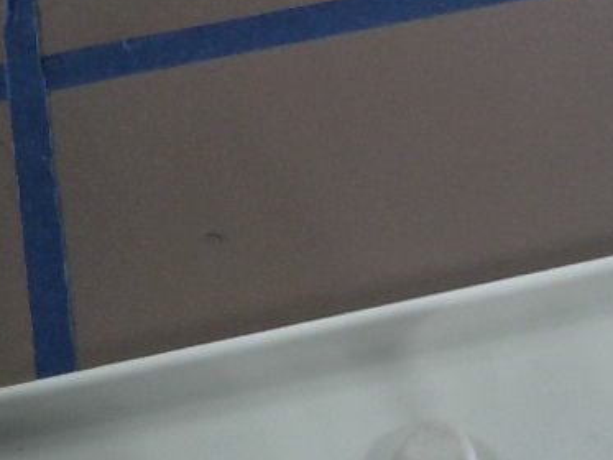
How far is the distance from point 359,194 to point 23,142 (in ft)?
0.279

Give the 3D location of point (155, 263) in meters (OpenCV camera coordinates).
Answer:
(-0.036, 0.008, 0.187)

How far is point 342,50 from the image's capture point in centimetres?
19.6

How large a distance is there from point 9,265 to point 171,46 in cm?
6.8

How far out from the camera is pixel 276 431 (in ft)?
0.565

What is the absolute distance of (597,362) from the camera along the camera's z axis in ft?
0.555

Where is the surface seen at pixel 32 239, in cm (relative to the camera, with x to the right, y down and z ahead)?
(-6.6, 0.2, 19.1)

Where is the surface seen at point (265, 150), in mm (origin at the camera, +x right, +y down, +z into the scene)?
(-10, -20, 192)

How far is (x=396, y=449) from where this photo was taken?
169 millimetres

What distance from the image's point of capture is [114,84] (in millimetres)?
200

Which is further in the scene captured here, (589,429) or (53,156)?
(53,156)

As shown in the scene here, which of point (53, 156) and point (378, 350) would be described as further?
point (53, 156)

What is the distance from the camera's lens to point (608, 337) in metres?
0.170

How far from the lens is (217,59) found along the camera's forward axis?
7.82 inches

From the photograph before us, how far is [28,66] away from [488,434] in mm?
146

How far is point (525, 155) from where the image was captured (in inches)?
7.28

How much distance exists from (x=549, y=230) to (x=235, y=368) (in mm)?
81

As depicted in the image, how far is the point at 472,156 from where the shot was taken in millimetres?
186

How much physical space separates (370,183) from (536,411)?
66mm

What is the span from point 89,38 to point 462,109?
0.098m
